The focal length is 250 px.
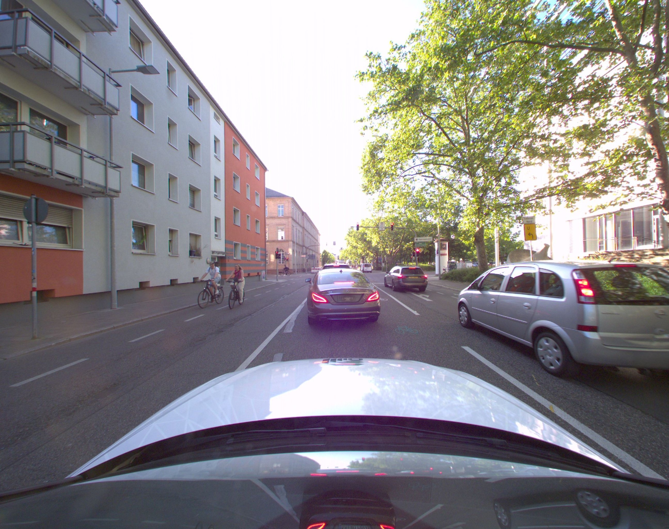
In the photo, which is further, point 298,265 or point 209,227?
point 298,265

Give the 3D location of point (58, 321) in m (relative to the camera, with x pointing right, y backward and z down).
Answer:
(-8.07, -7.21, 1.65)

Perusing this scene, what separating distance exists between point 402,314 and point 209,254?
13461 millimetres

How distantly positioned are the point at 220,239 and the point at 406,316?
14955 millimetres

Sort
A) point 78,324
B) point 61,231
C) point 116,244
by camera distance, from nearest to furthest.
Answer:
point 78,324
point 61,231
point 116,244

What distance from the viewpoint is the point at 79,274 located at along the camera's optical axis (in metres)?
8.11

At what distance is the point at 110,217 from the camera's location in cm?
916

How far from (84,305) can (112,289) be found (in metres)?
0.88

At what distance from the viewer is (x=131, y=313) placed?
28.1 feet

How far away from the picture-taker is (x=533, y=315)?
3802mm

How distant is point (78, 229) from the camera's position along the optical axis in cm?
824

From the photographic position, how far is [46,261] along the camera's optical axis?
719cm

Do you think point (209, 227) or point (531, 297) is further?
point (209, 227)

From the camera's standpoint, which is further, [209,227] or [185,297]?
[209,227]

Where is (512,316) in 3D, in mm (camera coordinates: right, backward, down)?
(2980, -4311, 899)

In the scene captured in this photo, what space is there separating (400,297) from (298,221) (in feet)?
145

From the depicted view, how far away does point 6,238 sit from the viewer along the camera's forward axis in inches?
263

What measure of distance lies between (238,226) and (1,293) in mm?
14867

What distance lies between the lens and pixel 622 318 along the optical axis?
2.93 metres

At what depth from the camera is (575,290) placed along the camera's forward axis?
3.22 metres

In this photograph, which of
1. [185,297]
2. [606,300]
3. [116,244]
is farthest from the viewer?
[185,297]

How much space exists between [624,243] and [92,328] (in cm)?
3415

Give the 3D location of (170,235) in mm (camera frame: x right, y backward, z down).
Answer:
(-8683, -12883, -1397)
